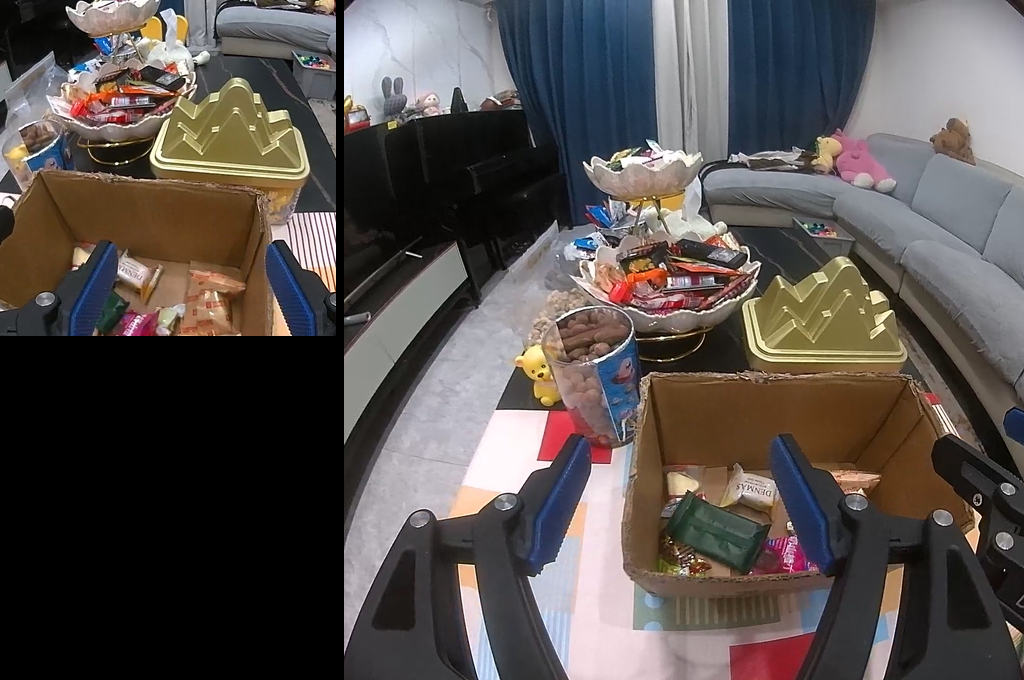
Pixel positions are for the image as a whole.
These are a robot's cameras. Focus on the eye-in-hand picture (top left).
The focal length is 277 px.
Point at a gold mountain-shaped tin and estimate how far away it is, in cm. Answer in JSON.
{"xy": [228, 139], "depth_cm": 32.7}
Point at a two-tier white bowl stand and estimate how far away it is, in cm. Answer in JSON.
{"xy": [116, 103], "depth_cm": 44.7}
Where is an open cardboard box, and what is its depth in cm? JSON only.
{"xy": [143, 215], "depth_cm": 28.6}
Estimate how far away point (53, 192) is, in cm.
28.6
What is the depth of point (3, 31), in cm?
123.7
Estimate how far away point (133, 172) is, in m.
0.49
